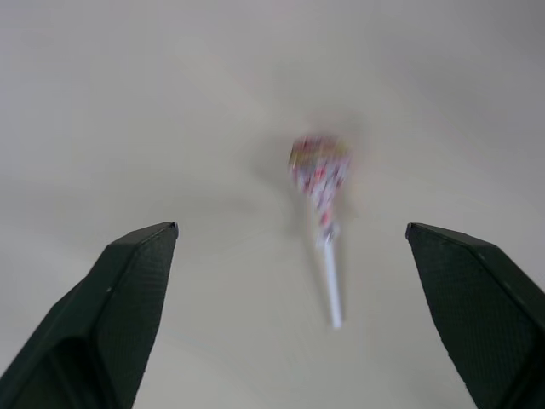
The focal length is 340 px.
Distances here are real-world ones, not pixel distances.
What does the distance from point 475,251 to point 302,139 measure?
9.7 cm

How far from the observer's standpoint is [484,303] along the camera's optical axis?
0.068 meters

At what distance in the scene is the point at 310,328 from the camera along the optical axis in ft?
0.515

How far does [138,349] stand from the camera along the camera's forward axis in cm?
7.1

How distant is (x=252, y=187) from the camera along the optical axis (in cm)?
16.0

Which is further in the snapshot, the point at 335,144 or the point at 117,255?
the point at 335,144

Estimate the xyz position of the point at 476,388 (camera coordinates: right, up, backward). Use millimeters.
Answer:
(43, -38, -69)

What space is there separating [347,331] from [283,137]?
9.4 centimetres

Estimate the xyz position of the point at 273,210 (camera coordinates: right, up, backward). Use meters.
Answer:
(0.001, -0.002, -0.160)

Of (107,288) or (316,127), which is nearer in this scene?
(107,288)

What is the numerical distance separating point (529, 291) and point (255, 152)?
0.120m

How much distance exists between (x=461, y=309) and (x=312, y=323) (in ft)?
0.298

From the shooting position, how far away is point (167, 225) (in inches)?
3.71

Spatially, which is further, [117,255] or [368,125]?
[368,125]

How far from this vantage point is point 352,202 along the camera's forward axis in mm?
155

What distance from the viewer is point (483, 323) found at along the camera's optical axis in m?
0.068

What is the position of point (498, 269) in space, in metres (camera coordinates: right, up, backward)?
(0.046, -0.013, -0.067)

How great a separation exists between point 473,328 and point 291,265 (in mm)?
95

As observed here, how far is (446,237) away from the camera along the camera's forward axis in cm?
8.2

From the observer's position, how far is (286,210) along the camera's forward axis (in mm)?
159
